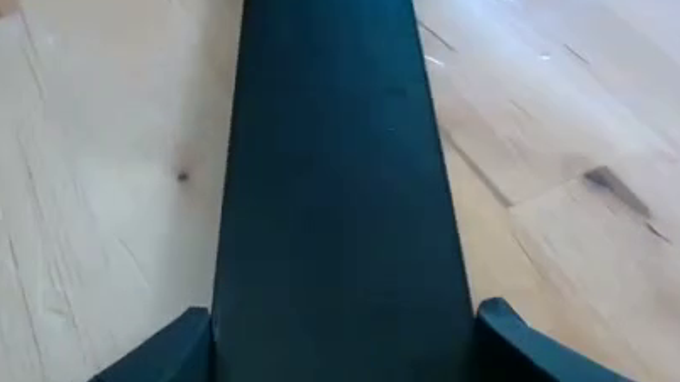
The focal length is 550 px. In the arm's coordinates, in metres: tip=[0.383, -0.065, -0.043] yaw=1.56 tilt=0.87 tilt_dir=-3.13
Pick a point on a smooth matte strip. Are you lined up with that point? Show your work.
Smooth matte strip: pixel (330, 240)
Spot straight below the gripper: (341, 335)
Error right in the picture ~ -0.002 m
Error up in the picture ~ 0.014 m
Picture right, in the arm's axes = (cos(yaw), sin(yaw)) = (cos(1.56), sin(1.56)) = (0.011, 1.000)
Picture up, in the arm's axes = (-sin(yaw), cos(yaw)) = (-1.000, 0.011)
Move = error right * picture right + error up * picture up = -0.002 * (0.011, 1.000) + 0.014 * (-1.000, 0.011) = (-0.014, -0.002) m
Goal = tip + move = (0.383, -0.065) + (-0.014, -0.002) = (0.369, -0.067) m
Distance to move = sqrt((-0.014)**2 + (-0.002)**2) = 0.014 m
Lined up (within 0.02 m)? 0.014 < 0.02, so yes
